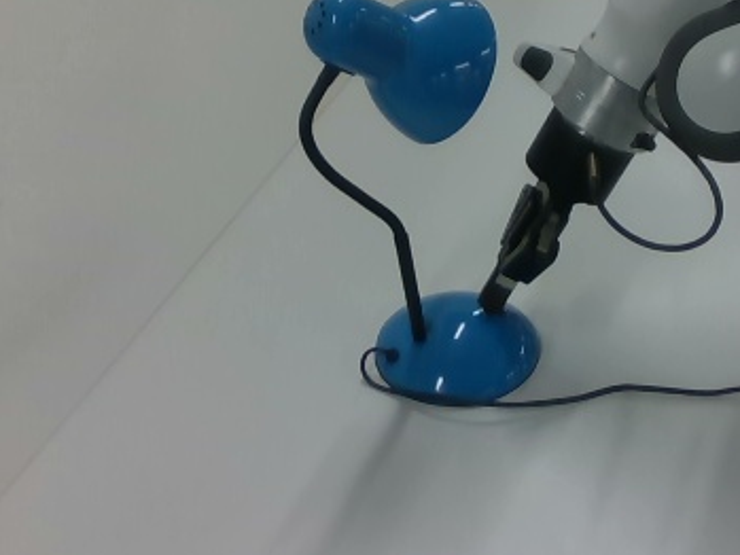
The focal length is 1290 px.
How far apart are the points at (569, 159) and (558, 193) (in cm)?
2.8
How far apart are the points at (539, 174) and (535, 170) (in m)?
0.005
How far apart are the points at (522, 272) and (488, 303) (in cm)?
4.8
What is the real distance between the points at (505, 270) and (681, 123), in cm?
22.2
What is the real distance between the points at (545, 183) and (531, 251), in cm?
5.4
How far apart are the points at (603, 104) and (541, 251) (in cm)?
12.1
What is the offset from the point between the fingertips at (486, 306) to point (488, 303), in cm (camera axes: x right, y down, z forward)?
0.1, -0.2, -1.6
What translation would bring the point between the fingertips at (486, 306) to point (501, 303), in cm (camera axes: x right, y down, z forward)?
1.1, -0.3, -1.7
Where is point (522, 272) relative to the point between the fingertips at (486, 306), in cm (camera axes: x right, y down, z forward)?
2.6, -2.9, -4.7
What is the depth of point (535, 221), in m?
1.01
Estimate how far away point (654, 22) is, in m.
0.93
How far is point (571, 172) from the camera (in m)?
0.99
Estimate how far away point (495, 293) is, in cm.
105.9
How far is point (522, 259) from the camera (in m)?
1.00
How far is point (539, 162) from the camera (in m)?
1.00
